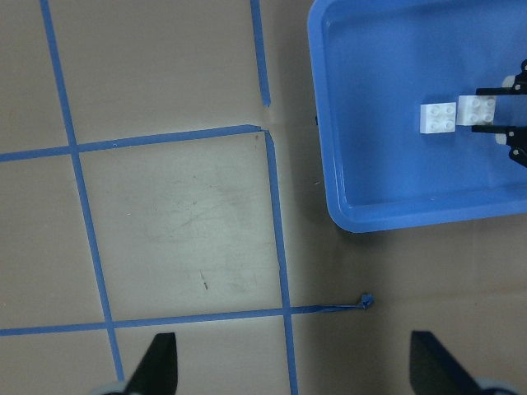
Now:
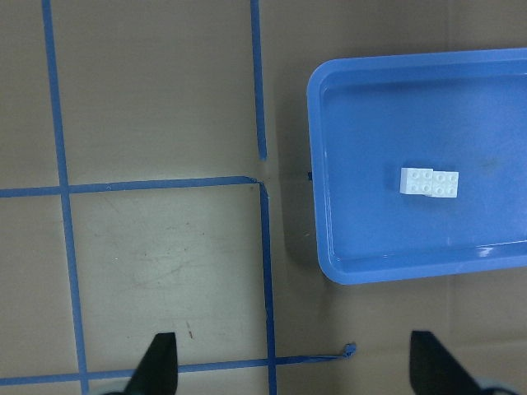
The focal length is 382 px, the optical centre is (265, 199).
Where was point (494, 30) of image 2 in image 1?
out of view
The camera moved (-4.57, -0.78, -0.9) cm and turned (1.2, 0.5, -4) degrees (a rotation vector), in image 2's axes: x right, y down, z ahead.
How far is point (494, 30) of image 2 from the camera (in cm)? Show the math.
Same point in image 1: out of view, so can't triangulate
Depth ≈ 47.4 cm
